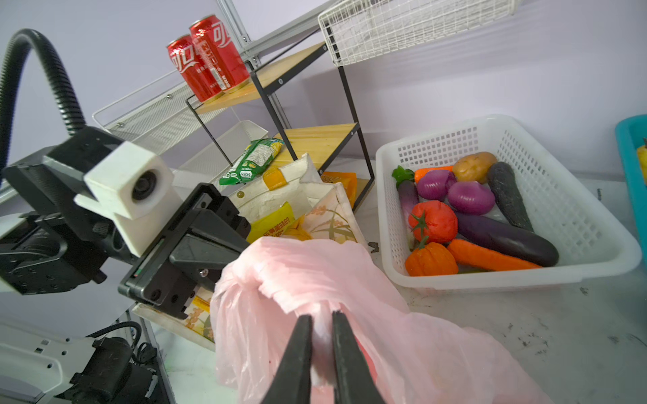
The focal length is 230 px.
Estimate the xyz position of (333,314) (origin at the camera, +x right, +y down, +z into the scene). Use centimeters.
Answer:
(0.6, 4.4, 9.0)

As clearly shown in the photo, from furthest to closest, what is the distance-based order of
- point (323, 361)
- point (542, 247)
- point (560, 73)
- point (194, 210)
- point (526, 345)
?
point (560, 73) → point (542, 247) → point (526, 345) → point (194, 210) → point (323, 361)

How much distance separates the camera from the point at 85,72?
53.2 cm

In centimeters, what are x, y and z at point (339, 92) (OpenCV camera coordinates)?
(6.0, -28.9, 67.7)

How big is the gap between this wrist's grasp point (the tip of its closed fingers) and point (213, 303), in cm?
6.8

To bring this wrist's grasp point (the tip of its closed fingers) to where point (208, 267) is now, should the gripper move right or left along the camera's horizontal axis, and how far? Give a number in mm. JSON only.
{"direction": "left", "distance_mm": 83}

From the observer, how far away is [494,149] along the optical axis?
475 mm

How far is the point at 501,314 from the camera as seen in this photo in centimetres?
32.1

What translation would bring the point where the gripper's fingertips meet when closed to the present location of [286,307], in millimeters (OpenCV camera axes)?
(-13, -5, 3)

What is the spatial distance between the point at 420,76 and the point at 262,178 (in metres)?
0.409

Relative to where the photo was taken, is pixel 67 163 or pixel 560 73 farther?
pixel 560 73

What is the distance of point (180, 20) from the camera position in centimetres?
64.5

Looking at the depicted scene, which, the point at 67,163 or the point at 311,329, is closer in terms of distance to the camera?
the point at 311,329

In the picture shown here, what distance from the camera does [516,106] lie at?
43.6 centimetres

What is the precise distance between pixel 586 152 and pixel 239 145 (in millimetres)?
852

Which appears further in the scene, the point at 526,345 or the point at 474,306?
the point at 474,306

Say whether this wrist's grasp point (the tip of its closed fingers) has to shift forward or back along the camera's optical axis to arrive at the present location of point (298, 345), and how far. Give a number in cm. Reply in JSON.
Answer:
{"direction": "back", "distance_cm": 2.0}

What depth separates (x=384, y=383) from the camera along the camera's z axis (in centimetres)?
9.7

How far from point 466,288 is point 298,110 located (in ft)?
2.466

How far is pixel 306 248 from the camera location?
0.129 metres

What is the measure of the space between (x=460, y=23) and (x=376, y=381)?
1.178ft

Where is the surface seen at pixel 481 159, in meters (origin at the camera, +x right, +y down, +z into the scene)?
(0.322, -0.067, 0.450)

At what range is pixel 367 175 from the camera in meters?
0.666

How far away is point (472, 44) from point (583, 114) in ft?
0.707

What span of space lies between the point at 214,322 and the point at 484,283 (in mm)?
288

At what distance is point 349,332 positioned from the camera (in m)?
0.079

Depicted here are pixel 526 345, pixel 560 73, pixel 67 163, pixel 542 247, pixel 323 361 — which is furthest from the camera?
pixel 560 73
